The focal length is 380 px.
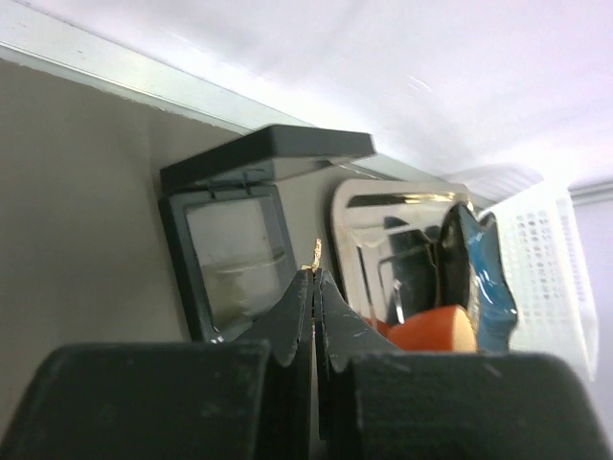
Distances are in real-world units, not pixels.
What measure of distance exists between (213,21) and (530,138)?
0.36m

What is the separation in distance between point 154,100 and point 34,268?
3.55 inches

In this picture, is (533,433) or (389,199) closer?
(533,433)

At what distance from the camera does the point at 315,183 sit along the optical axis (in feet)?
0.83

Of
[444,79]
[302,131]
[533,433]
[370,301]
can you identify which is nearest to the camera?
[533,433]

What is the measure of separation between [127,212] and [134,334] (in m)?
0.05

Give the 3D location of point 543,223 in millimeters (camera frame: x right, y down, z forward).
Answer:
(285, -8, 456)

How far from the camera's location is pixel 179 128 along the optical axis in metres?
0.17

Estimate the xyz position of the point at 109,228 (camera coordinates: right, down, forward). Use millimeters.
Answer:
(-78, -1, 143)

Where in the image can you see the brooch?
(317,255)

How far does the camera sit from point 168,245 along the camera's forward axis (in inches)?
6.33

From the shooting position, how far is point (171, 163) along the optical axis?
0.554 feet

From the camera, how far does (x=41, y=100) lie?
0.13 m

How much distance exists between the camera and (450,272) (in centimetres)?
36.8

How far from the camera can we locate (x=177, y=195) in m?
0.16

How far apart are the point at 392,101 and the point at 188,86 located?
0.482 feet

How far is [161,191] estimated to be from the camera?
0.16 metres

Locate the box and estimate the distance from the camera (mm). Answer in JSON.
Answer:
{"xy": [230, 254], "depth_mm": 182}

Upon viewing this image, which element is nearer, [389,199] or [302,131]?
[302,131]
